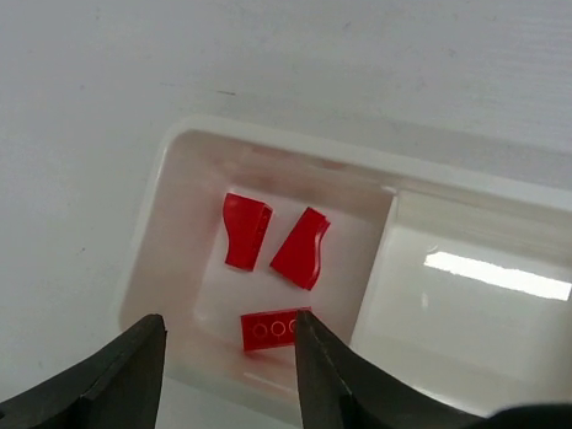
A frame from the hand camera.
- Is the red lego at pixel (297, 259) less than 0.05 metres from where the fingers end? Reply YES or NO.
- NO
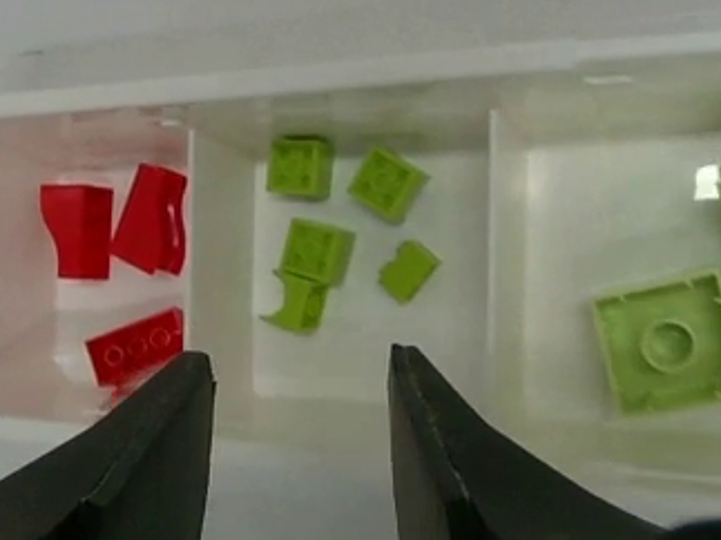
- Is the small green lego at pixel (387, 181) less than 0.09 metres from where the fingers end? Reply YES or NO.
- NO
